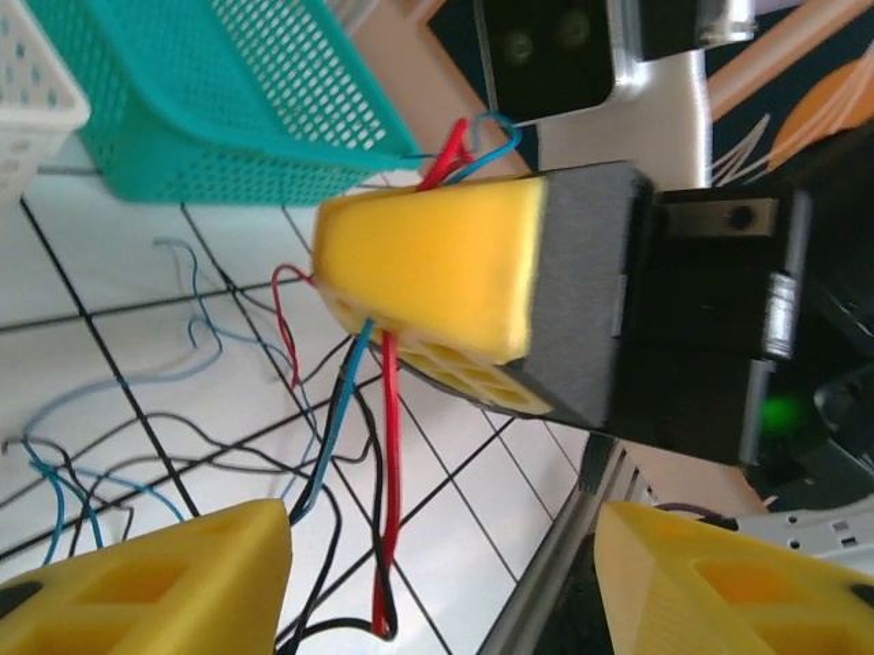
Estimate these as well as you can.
Should the hand be moved left or right to match up with the white basket at (44, 122)?
Answer:
left
In the direction the gripper is pointing, how far off is the white basket at (44, 122)? Answer in cm.
Answer:
18.6cm
How far vertically does the white basket at (44, 122) sit from the gripper's forward line, in the gripper's own frame? Answer in cm.
Answer:
5.0cm up
